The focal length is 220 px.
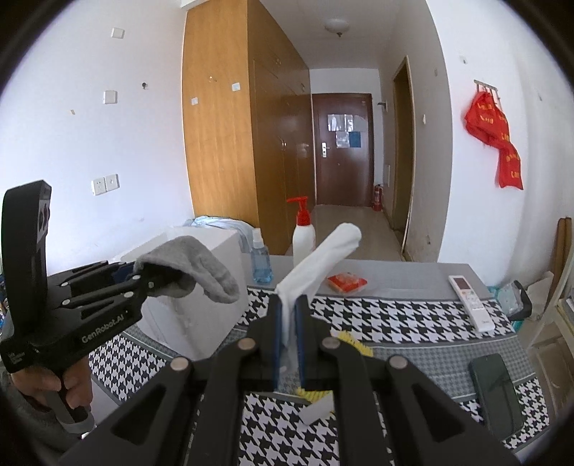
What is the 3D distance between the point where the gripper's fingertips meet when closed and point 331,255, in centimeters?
5.0

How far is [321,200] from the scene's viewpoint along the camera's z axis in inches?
153.34

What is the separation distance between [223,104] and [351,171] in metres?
2.777

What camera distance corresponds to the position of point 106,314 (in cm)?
9.0

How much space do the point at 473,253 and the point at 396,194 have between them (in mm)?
1555

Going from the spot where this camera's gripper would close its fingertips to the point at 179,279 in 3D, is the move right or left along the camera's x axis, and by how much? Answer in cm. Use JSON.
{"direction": "left", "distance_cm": 9.3}

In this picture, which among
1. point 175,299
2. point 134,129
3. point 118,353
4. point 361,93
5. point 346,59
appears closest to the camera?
point 175,299

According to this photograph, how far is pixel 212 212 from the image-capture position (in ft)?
5.414

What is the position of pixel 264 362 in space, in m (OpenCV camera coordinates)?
(-0.008, 0.042, 0.069)

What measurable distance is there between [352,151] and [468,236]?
2.787m

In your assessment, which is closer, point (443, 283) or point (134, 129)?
point (443, 283)

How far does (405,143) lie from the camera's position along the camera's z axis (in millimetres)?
2164

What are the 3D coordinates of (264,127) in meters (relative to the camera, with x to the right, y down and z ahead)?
(-0.173, -0.891, 1.512)

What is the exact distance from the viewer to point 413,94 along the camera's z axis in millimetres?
1371

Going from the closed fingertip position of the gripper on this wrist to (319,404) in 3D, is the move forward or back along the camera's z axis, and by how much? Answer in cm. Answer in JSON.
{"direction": "forward", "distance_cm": 8.5}

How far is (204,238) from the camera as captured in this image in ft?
1.249

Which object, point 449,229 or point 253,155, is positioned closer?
point 449,229

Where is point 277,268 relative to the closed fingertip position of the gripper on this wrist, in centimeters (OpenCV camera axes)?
(-2.6, 2.6, 42.6)

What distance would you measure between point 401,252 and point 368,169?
1908 millimetres

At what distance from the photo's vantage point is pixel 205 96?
125.4cm

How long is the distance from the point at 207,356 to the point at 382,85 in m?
3.864

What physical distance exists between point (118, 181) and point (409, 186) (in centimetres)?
288.4

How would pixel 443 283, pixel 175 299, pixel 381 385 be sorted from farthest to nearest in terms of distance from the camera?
pixel 443 283, pixel 175 299, pixel 381 385

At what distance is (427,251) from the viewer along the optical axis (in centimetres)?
141.2

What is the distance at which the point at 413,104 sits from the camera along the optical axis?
1.440 meters

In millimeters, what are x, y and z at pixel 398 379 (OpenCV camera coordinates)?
(36, 44, 54)
